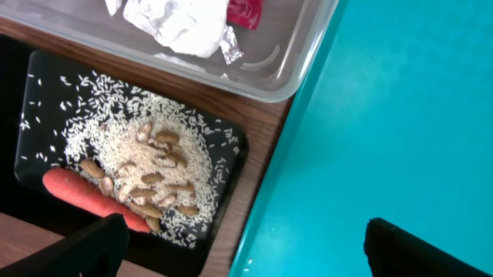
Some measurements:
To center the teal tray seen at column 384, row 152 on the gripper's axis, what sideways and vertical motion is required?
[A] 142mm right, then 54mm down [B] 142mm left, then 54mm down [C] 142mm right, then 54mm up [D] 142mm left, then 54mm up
A
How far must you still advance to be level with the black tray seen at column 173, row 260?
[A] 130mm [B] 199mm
A
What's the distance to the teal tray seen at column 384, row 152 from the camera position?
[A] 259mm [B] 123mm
A
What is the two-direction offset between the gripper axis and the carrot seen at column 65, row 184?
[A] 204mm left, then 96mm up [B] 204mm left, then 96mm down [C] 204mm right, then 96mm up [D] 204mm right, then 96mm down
B
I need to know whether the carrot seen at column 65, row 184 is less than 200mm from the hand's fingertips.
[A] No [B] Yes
A
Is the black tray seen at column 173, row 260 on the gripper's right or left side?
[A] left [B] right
A
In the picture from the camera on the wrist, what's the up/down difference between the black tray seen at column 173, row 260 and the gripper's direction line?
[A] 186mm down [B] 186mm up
A
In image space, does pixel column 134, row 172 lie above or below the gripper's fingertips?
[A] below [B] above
B
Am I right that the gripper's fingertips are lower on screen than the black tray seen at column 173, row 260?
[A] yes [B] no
B
